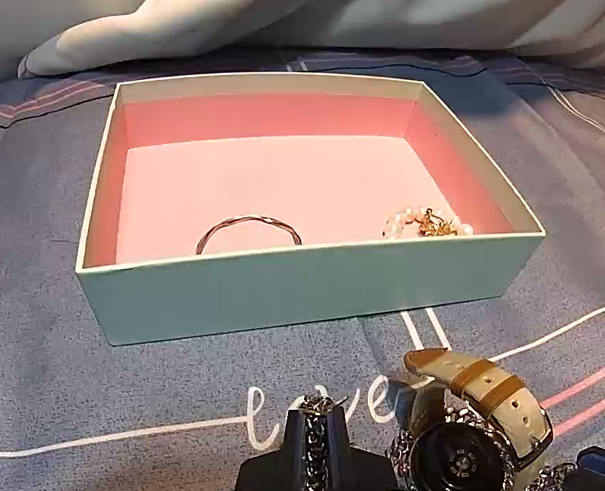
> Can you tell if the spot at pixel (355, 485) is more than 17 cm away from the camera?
no
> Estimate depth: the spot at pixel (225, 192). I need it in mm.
244 mm
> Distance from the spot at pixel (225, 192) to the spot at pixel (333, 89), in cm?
9.9 cm
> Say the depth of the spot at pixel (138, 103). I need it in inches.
9.5 in
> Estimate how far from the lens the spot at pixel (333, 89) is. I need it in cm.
27.0 cm
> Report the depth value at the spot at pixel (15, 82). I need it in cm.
35.2 cm
